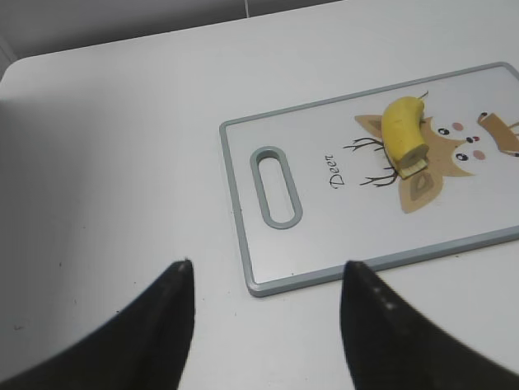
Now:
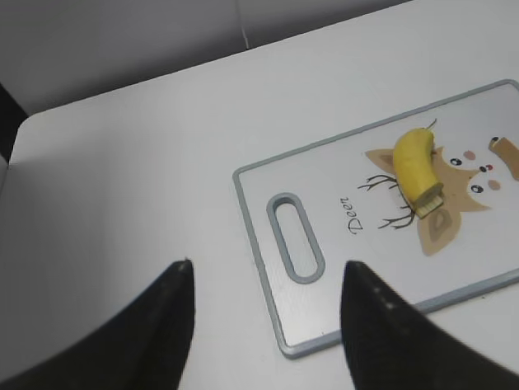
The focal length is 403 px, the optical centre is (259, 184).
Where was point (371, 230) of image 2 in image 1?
[353, 186]
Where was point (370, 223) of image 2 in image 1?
[352, 180]
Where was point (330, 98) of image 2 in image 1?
[326, 66]
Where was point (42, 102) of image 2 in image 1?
[36, 47]
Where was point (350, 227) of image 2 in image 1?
[332, 182]
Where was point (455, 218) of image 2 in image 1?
[437, 182]
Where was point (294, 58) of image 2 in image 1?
[294, 29]
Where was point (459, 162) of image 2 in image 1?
[446, 132]
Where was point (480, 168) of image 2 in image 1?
[467, 139]
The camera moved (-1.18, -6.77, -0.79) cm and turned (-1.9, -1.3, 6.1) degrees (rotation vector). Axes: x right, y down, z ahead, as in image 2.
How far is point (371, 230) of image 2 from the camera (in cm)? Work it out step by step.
Match in image 1: (353, 186)
Lens distortion: small
Without the rotation = (353, 186) rotated by (1.9, 1.3, -6.1) degrees = (362, 162)
Shift in y = 162 − 230 = -68 px
Pixels from centre = 162 − 184 = -22 px
Depth = (focal length × move down − pixels from centre × move ahead) / shift = (403 × (-6.77) − (-22) × (-0.79)) / (-68) = (-2728.31 − 17.38) / (-68) = -2745.69 / (-68) = 40.4 cm
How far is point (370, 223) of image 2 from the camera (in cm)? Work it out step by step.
Match in image 1: (352, 180)
Lens distortion: small
Without the rotation = (352, 180) rotated by (1.9, 1.3, -6.1) degrees = (360, 156)
Shift in y = 156 − 223 = -67 px
Pixels from centre = 156 − 184 = -28 px
Depth = (focal length × move down − pixels from centre × move ahead) / shift = (403 × (-6.77) − (-28) × (-0.79)) / (-67) = (-2728.31 − 22.12) / (-67) = -2750.43 / (-67) = 41.1 cm
